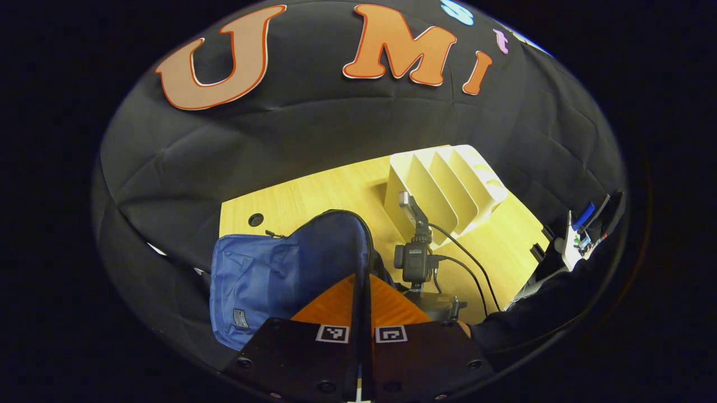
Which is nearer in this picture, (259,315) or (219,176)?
(259,315)

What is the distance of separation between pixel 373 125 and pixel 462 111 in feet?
1.504

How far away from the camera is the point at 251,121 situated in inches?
14.46

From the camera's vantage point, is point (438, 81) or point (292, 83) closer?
point (292, 83)

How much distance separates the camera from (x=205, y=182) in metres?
0.437

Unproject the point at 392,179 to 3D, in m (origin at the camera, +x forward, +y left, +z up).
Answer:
(0.451, -0.090, 0.076)

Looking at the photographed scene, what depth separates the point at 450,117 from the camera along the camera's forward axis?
0.622 meters

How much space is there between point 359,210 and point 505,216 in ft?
1.928

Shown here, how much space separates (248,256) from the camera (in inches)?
12.81

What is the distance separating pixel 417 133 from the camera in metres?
0.660

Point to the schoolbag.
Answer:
[280, 274]

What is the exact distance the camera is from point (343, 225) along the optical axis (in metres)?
0.217

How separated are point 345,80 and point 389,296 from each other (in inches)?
20.23

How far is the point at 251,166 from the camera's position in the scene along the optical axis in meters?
0.504

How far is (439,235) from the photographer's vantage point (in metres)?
0.454

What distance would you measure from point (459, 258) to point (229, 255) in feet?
1.961

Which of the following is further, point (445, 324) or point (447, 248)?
point (447, 248)

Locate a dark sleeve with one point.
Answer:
(538, 313)

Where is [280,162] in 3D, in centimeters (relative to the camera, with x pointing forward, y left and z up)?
(54.7, 26.0, 16.7)
